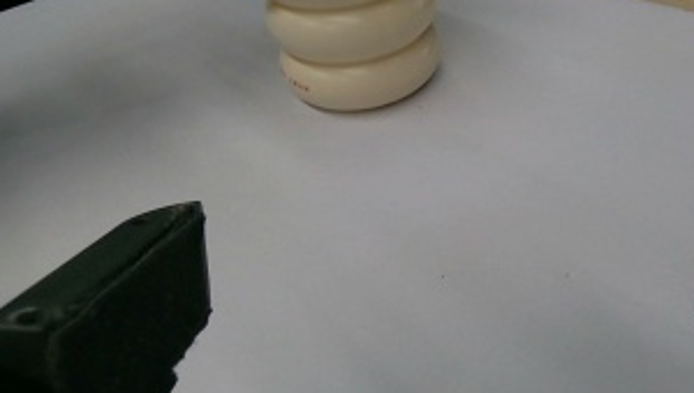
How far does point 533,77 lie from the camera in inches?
11.84

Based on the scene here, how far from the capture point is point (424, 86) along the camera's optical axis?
0.314 metres

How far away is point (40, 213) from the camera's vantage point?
0.976ft

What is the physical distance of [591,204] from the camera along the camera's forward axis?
8.76 inches

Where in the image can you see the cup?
(352, 8)

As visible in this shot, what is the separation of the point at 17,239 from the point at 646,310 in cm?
30.7

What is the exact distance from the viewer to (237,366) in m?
0.204

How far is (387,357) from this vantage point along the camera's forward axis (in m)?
0.193

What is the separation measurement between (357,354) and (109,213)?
16.7cm

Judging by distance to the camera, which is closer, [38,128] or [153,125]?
[153,125]

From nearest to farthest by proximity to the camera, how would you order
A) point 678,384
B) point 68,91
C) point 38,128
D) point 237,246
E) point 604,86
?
1. point 678,384
2. point 237,246
3. point 604,86
4. point 38,128
5. point 68,91

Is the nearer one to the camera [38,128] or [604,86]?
[604,86]

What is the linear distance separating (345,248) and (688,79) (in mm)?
222

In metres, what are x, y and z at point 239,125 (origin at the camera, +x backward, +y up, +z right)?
(-0.322, 0.044, -0.066)

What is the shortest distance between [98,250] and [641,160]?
0.798 ft

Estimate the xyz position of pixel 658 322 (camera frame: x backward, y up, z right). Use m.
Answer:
(-0.177, -0.047, 0.116)

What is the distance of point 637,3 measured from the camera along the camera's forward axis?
1.113 feet

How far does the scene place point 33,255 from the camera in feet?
0.899
